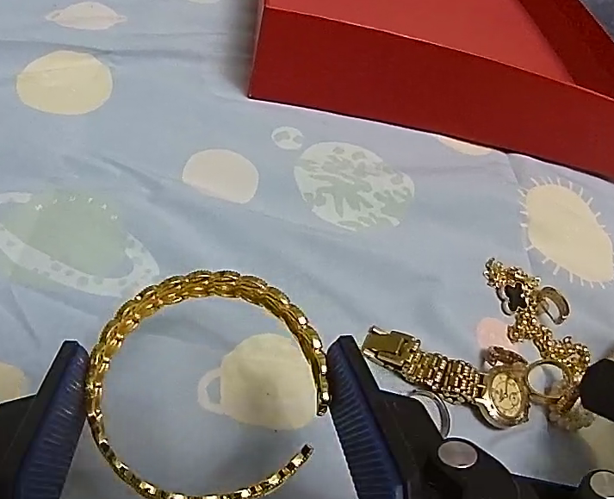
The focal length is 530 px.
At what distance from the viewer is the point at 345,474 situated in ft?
0.49

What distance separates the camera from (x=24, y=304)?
0.15m

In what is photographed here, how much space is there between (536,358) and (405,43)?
141 millimetres

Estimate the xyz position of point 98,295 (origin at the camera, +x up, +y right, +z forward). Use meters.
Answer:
(-0.015, -0.066, 0.162)

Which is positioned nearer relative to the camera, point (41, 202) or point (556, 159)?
point (41, 202)

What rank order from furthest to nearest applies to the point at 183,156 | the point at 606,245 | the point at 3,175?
the point at 606,245 → the point at 183,156 → the point at 3,175

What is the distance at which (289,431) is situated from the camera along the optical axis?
154 millimetres

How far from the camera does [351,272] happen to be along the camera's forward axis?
0.640 feet

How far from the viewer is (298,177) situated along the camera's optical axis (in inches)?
8.53

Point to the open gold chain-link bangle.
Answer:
(209, 400)

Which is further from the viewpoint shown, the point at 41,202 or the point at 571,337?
the point at 571,337

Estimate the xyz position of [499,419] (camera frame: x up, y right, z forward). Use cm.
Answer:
(-5.8, 6.8, 17.1)

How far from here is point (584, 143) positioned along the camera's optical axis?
0.864 feet

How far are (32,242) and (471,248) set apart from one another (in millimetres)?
172

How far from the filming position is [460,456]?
0.263ft

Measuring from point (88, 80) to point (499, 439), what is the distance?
0.23m

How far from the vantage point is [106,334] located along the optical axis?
4.82 inches

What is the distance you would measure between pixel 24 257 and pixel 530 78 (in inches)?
9.07
